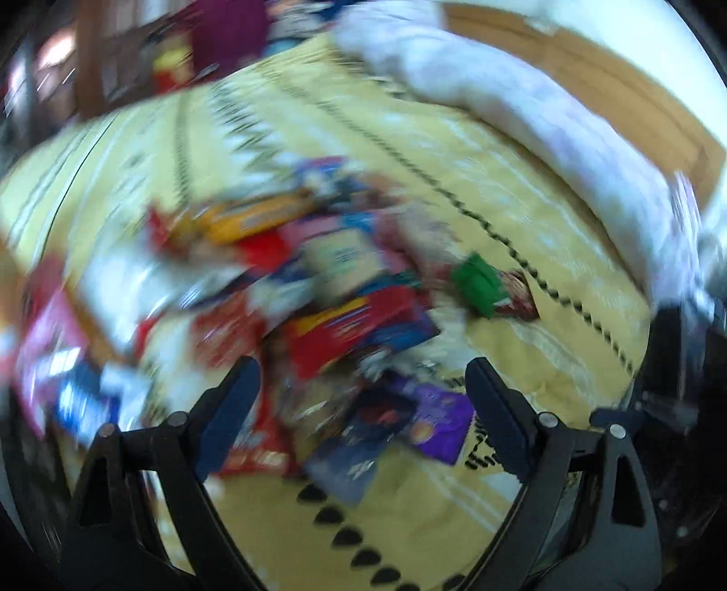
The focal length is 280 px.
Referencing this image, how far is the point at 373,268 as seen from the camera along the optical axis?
18.4 centimetres

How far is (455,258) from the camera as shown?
239 millimetres

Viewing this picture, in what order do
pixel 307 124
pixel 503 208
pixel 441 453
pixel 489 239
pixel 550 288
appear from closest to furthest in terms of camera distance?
pixel 441 453
pixel 550 288
pixel 489 239
pixel 503 208
pixel 307 124

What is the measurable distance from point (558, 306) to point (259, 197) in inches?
14.00

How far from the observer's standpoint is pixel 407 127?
0.499 meters

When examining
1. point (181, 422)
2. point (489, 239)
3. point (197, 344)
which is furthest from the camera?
point (489, 239)

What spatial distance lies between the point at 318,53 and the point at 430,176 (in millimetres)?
942

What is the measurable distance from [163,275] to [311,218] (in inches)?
4.98

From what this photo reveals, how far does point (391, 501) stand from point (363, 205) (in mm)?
240

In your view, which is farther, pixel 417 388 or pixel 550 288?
pixel 550 288

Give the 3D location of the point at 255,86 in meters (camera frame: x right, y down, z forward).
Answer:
(-0.342, -0.676, 0.700)

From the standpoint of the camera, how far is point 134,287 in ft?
0.473

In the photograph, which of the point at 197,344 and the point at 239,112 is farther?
the point at 239,112

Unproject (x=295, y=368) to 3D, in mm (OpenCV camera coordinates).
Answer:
(-36, 46, 154)

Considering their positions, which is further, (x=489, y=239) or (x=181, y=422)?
(x=489, y=239)

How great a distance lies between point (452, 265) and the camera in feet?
0.764

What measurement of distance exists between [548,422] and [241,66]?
5.189 feet

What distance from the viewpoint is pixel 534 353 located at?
0.226 meters

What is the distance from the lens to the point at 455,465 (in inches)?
6.12

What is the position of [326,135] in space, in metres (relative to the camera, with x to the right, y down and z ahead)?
(-0.059, -0.284, 0.456)

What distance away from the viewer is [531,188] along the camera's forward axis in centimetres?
40.6

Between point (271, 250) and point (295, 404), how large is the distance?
0.405 ft

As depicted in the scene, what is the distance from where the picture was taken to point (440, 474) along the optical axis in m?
0.151
